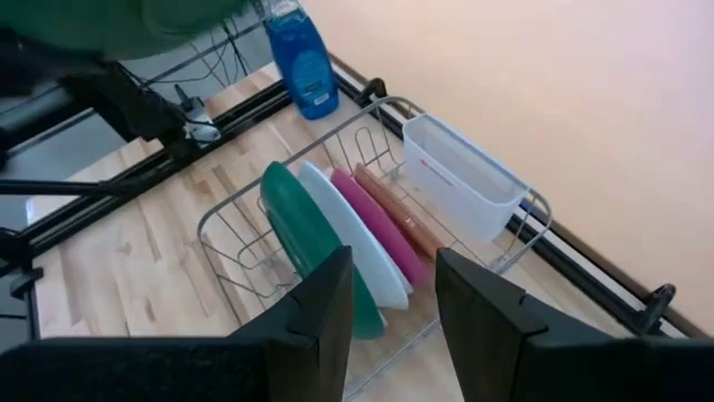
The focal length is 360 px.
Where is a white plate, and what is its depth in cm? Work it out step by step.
Location: (377, 268)
Edge pixels: (309, 163), (401, 308)
Size in the image = √((401 − 309)² + (308 − 163)²) = 172 px
Physical size ≈ 19.0 cm
Depth = focal length × physical size ÷ size in the image = 360 × 19.0 ÷ 172 = 39.8 cm
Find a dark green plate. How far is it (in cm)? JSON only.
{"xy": [306, 235], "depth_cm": 35.5}
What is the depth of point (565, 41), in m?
0.786
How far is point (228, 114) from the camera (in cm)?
83.0
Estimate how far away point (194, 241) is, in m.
0.667
